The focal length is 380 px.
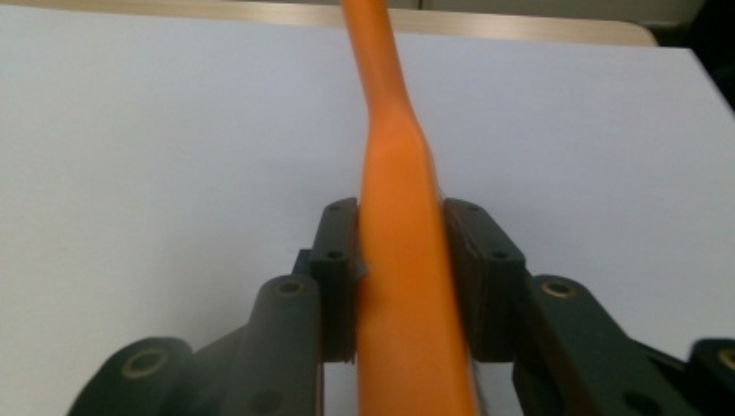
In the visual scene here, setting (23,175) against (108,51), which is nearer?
(23,175)

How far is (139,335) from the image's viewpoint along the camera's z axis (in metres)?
0.15

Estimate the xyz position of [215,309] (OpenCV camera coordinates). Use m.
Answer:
(-0.062, 0.042, 0.155)

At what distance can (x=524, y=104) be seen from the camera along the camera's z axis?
24.1cm

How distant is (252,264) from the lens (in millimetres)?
169

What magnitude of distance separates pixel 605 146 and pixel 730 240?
72 millimetres

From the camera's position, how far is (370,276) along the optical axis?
85 mm

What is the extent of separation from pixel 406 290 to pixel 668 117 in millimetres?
237

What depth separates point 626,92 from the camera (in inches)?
9.60

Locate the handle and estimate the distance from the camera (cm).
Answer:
[403,286], 8.2 cm

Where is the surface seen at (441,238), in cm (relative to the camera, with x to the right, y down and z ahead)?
(1.8, 0.8, 9.2)

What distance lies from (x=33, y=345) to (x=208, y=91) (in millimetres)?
186

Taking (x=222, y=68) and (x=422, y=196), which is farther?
(x=222, y=68)

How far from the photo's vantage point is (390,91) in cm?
15.3

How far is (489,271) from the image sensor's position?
0.07 m

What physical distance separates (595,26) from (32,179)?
45.2cm

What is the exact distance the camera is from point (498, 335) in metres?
0.08

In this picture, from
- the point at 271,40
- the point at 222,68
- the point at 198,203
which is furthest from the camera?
the point at 271,40
